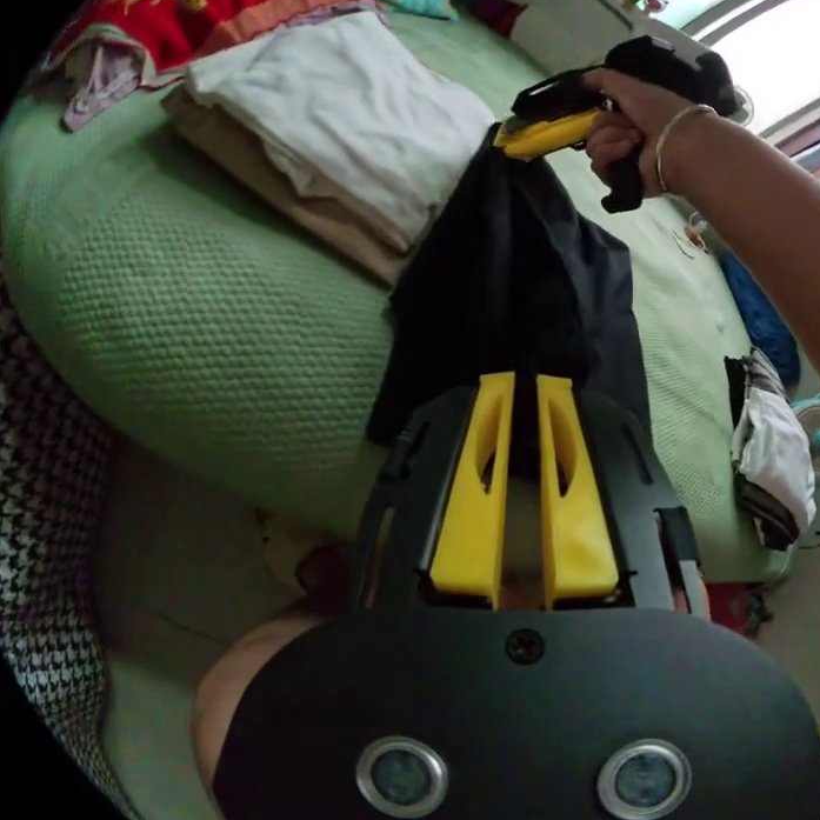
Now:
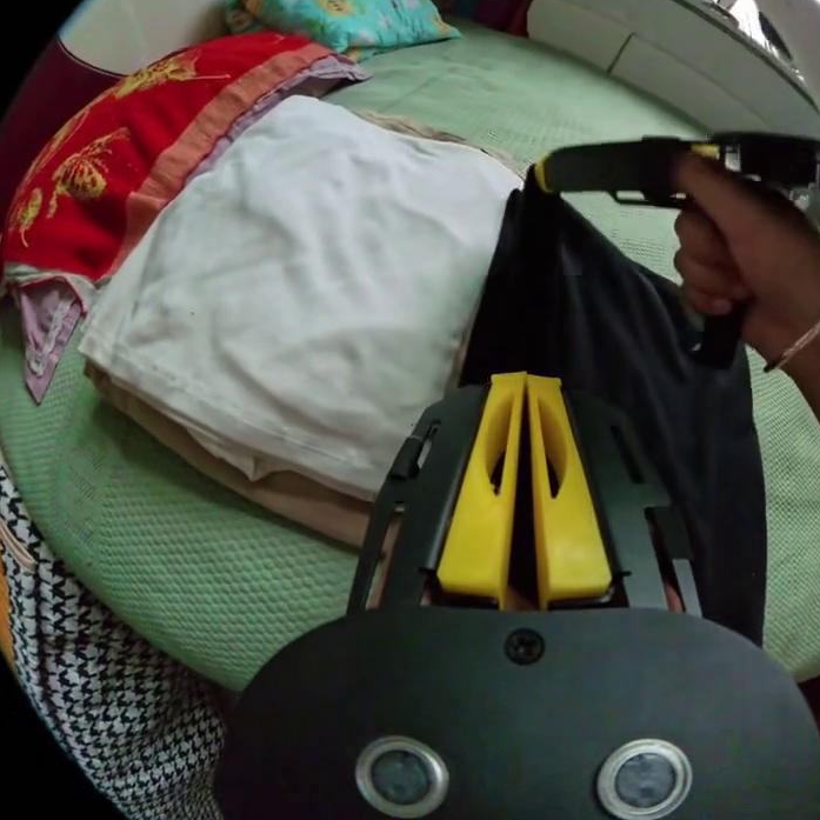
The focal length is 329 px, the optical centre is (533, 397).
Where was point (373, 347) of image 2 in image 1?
[411, 149]
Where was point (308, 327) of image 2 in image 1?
[374, 126]
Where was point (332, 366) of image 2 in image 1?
[386, 148]
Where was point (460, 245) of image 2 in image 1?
[462, 132]
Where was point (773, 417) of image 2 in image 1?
[648, 323]
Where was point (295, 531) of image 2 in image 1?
[309, 245]
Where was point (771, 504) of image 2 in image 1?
[647, 373]
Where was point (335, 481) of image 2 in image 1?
[367, 208]
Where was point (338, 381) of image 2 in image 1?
[388, 156]
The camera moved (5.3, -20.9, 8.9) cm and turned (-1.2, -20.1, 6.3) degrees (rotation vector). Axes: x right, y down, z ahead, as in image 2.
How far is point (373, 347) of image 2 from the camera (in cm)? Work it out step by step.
Same point in image 1: (411, 149)
Lens distortion: too large to triangulate
Depth ≈ 19.6 cm
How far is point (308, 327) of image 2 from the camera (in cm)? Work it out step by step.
Same point in image 1: (374, 126)
Lens distortion: too large to triangulate
Depth ≈ 18.3 cm
